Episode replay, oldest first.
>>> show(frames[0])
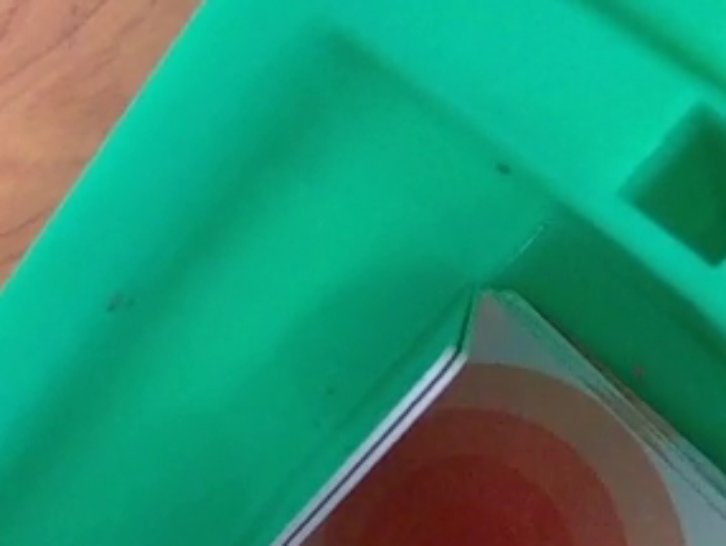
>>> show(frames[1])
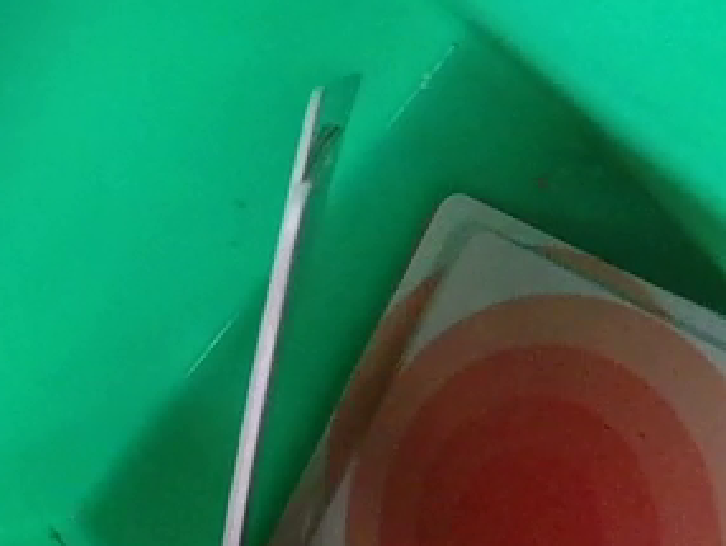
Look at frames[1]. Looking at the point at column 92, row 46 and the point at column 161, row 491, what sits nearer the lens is the point at column 92, row 46.
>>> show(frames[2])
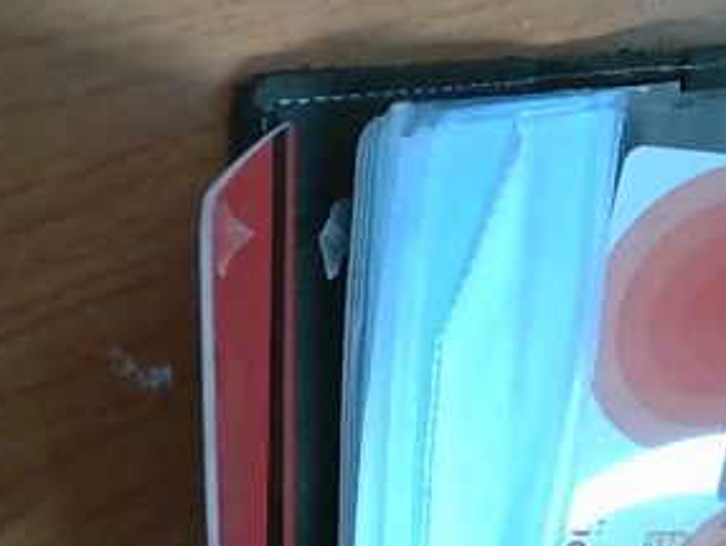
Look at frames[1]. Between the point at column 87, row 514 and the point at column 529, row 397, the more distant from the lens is the point at column 87, row 514.
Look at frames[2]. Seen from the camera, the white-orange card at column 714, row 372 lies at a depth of 181 mm.
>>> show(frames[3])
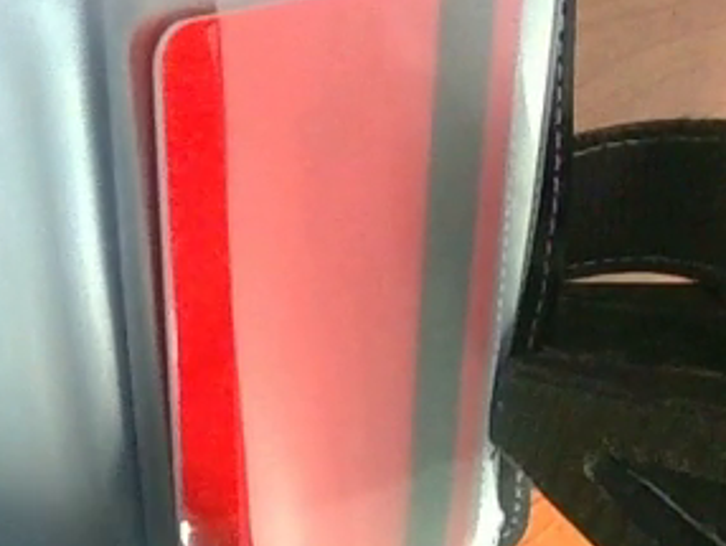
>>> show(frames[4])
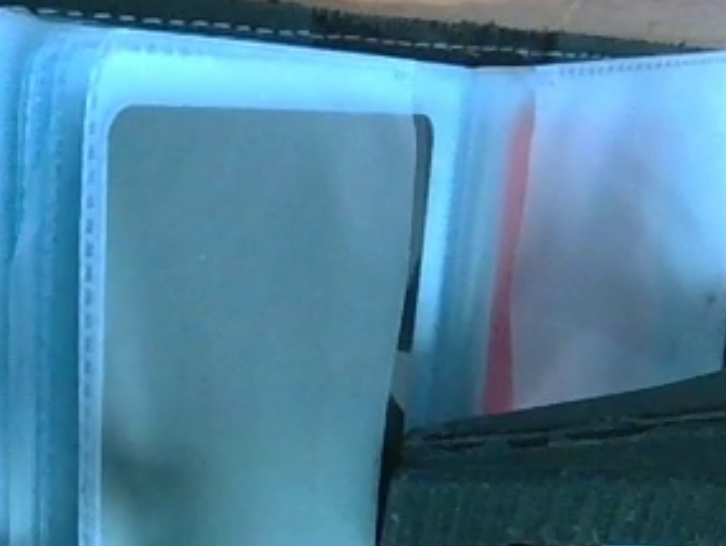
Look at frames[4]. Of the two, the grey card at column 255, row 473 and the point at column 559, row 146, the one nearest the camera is the grey card at column 255, row 473.
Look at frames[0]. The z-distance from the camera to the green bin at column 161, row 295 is 76 mm.
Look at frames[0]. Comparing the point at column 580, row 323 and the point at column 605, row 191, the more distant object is the point at column 580, row 323.
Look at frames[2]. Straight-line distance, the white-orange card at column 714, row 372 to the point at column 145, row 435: 107 mm.
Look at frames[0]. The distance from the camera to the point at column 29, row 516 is 83 mm.
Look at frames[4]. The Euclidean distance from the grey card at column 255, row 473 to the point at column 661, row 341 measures 84 mm.
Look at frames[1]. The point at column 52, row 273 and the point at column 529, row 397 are 59 mm apart.
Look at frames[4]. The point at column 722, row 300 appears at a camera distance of 175 mm.
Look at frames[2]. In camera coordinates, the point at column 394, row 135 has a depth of 120 mm.
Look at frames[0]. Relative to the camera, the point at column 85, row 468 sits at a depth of 85 mm.
